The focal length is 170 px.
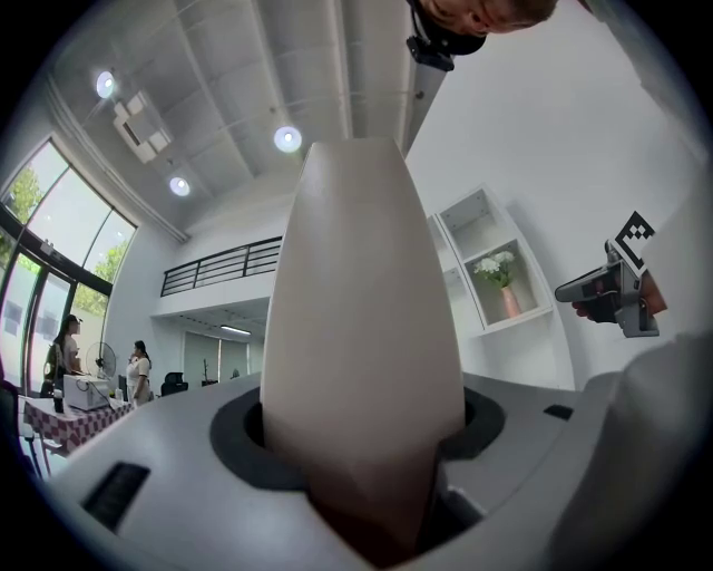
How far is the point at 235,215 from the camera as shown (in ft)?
11.484

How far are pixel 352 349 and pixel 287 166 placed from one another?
529.7cm

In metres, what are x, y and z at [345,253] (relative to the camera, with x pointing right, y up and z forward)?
(-0.007, 0.016, 0.094)

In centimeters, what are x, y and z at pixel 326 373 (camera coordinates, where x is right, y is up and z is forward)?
(-1.4, -4.1, 7.1)

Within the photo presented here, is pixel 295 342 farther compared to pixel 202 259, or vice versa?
pixel 202 259

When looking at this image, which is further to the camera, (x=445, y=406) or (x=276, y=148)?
(x=276, y=148)

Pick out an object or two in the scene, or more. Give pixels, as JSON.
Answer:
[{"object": "box", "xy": [85, 392]}]

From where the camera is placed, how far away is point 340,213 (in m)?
0.102

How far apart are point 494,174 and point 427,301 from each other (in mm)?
1159

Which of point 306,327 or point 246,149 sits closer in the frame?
point 306,327

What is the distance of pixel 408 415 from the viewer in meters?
0.064

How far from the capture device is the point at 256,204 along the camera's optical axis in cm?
357.0

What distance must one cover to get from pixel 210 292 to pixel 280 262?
3.933 m

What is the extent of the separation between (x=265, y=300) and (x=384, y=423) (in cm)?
311.4

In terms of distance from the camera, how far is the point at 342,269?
90 mm

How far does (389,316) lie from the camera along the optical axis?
0.267 feet

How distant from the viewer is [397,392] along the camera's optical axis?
0.222 ft

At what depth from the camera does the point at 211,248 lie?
10.608 ft
